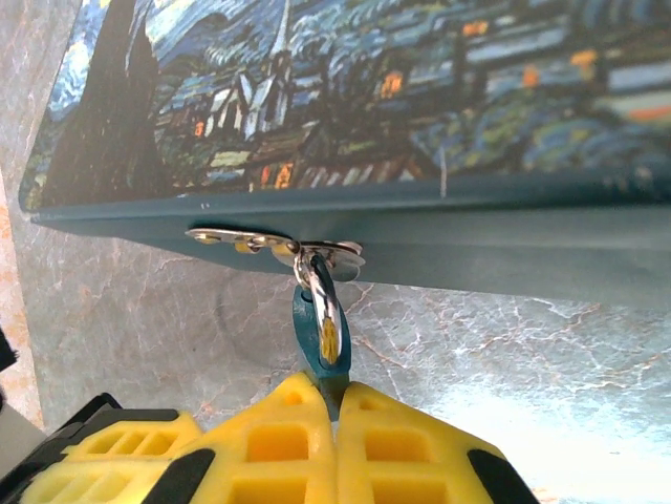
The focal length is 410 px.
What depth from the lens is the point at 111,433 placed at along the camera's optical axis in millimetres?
145

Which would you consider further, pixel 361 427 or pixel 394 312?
pixel 394 312

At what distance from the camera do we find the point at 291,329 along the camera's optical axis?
0.213 m

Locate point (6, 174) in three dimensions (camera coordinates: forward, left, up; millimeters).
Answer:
(452, 371, 82)

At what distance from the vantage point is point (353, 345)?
0.622 feet

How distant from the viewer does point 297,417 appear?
74 millimetres

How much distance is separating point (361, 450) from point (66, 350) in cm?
44.0

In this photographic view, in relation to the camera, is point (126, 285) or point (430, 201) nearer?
point (430, 201)

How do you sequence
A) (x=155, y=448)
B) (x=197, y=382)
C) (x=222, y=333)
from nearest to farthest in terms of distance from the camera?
(x=155, y=448) < (x=222, y=333) < (x=197, y=382)

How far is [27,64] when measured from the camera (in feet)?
1.266

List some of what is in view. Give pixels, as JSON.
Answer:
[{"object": "painted starry-night box", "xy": [419, 95]}]

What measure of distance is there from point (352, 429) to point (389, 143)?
0.047 metres

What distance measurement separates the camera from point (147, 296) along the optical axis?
0.976ft

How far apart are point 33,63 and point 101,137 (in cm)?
38.5

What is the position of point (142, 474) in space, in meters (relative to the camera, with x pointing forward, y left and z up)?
(0.119, 0.058, -0.066)

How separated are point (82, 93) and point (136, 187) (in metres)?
0.047

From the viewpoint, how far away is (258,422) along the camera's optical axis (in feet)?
0.236

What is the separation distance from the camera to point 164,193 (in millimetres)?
82
